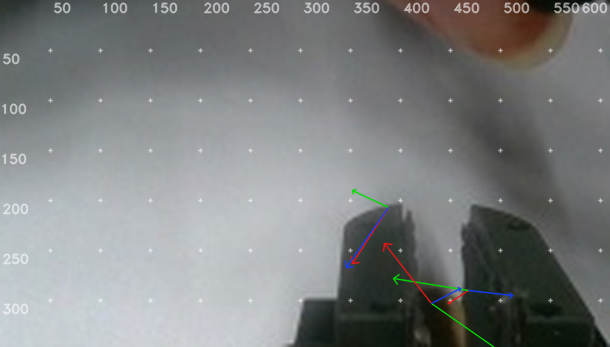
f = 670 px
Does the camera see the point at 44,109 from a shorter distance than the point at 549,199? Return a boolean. false
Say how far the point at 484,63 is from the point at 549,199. 33 millimetres
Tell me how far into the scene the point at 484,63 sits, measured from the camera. 138 millimetres
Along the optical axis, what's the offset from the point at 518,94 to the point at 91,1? 22 millimetres
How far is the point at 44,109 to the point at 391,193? 72 millimetres
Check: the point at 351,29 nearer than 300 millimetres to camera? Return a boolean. true
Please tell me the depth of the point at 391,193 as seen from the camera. 125 millimetres
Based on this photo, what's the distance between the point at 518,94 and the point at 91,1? 94 millimetres
